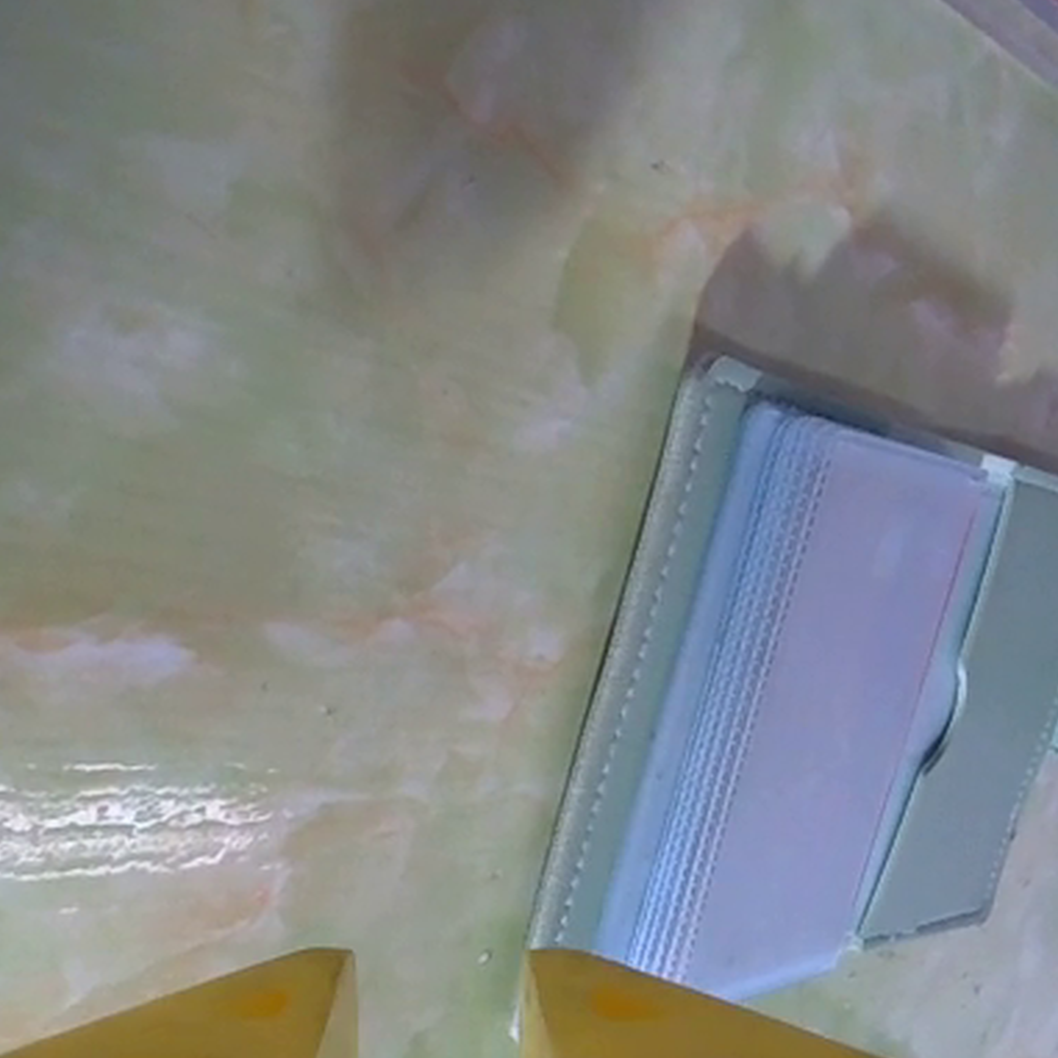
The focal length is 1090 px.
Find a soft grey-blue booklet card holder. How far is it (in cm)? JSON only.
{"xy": [834, 692], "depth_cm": 17.6}
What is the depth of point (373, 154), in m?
0.11
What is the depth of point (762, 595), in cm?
15.7
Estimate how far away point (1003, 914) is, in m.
0.29
